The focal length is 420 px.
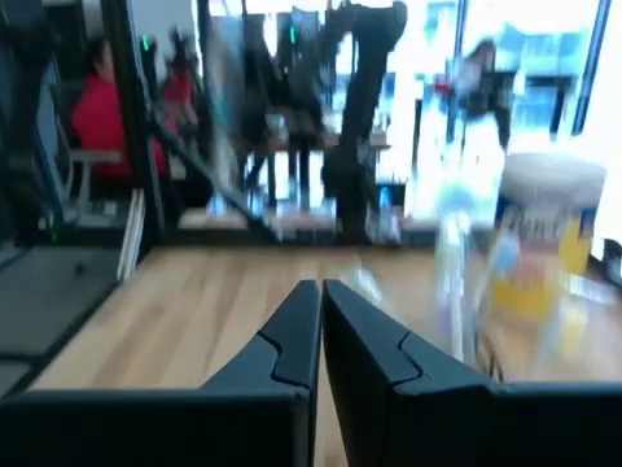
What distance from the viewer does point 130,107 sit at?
656mm

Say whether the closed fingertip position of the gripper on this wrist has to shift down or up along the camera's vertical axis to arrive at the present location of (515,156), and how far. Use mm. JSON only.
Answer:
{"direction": "up", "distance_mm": 105}

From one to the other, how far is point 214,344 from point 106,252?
369 mm

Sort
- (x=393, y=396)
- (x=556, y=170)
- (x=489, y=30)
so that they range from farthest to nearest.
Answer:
(x=489, y=30) > (x=556, y=170) > (x=393, y=396)

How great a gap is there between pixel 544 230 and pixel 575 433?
498 mm

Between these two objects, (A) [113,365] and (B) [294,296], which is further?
(A) [113,365]

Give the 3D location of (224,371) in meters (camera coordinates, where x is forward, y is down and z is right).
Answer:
(0.062, 0.020, -0.013)

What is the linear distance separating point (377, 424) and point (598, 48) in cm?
492.4

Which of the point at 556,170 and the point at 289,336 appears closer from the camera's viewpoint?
the point at 289,336

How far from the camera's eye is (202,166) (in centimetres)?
69.6

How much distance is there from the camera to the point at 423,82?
370.0 cm

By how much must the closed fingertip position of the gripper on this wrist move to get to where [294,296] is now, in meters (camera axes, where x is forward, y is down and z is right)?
(-0.016, -0.004, -0.008)

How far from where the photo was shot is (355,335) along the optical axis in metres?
0.08

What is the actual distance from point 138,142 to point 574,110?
176.99 inches

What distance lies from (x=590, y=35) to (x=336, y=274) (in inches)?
174.97

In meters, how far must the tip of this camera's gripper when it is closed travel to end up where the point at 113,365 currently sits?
0.44

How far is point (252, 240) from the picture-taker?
743 millimetres

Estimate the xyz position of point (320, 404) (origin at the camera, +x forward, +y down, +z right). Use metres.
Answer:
(0.418, 0.168, 0.009)

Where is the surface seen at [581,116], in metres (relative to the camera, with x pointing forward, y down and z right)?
(4.082, -1.105, 2.540)

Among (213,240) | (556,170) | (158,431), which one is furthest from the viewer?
(213,240)

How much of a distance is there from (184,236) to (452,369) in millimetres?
744

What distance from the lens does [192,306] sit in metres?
0.58

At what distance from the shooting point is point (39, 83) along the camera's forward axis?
72.2cm

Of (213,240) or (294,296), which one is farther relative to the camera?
(213,240)

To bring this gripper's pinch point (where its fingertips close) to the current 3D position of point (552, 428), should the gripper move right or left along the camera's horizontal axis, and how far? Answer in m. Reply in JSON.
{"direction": "right", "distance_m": 0.016}

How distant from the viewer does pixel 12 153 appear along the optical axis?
0.73 meters

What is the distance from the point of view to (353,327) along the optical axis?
0.261 feet
